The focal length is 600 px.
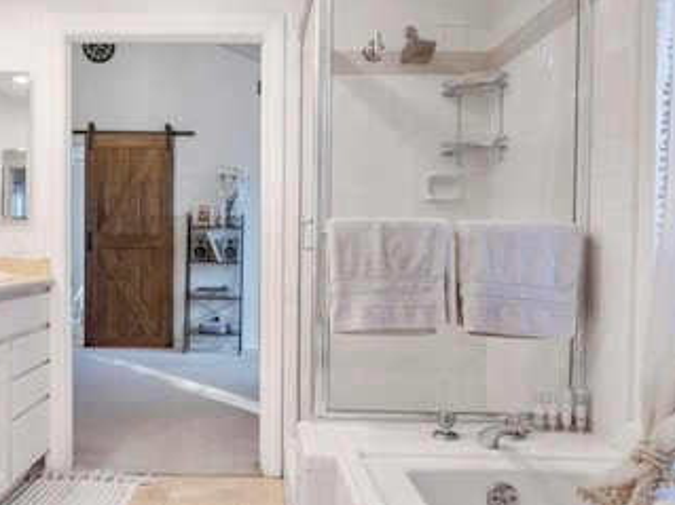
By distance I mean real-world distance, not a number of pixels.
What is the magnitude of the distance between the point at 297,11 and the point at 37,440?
7.08 ft

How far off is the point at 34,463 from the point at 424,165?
81.6 inches

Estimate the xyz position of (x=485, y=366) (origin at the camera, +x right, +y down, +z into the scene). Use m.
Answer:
(0.55, 0.44, 2.44)

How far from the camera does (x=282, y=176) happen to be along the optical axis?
2.66 metres

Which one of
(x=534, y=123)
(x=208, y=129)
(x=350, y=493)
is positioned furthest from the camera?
(x=208, y=129)

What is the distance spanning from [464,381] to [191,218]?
389 cm

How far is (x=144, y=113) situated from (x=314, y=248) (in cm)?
425

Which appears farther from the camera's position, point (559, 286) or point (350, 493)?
point (559, 286)

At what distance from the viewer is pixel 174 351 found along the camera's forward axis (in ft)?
17.9

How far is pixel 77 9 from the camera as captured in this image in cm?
257

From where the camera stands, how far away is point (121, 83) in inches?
218

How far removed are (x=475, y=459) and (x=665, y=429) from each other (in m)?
0.47

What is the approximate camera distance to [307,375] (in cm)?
246

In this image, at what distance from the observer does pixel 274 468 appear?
267cm

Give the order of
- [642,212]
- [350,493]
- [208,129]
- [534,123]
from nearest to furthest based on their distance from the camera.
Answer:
[350,493], [642,212], [534,123], [208,129]

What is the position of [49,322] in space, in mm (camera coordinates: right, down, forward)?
(-1287, 312, 2523)

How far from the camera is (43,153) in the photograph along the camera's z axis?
254 cm

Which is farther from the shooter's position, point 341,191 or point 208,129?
point 208,129

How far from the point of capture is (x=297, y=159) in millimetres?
2647

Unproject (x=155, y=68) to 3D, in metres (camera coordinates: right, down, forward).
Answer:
(-1.76, -1.77, 5.61)

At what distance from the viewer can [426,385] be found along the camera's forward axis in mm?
2416

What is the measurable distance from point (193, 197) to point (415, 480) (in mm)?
4574

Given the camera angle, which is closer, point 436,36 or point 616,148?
point 616,148
